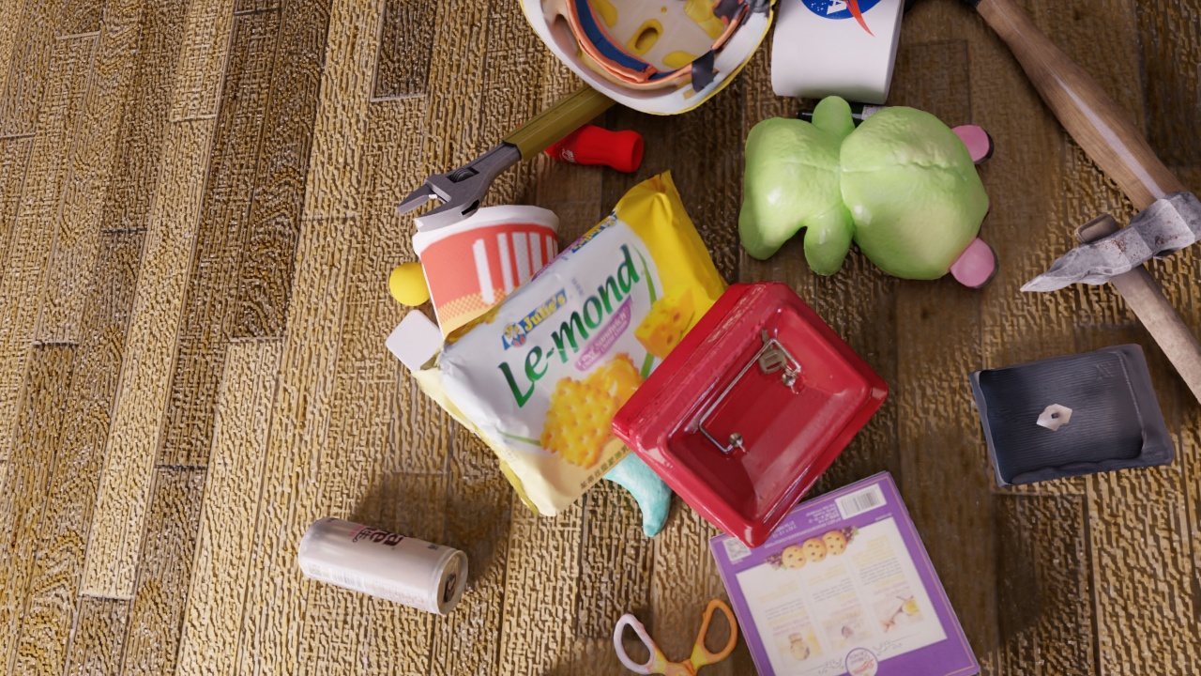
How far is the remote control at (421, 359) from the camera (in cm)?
77.2
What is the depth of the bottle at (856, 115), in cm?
71.8
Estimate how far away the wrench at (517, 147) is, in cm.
72.6
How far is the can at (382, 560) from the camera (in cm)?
72.2
